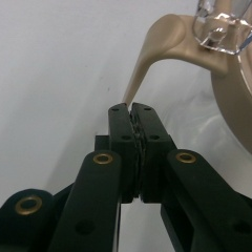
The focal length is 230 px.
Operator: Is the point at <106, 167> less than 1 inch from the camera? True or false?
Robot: False.
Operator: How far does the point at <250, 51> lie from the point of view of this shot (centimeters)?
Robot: That's 7.5 centimeters.
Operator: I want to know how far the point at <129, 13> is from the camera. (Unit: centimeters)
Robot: Somewhere near 19.7 centimeters.
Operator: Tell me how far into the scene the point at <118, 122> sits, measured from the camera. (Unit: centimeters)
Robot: About 9.9 centimeters from the camera.
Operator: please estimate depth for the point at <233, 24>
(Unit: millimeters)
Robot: It's about 73 millimeters away.
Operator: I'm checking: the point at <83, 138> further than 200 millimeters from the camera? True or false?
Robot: False.
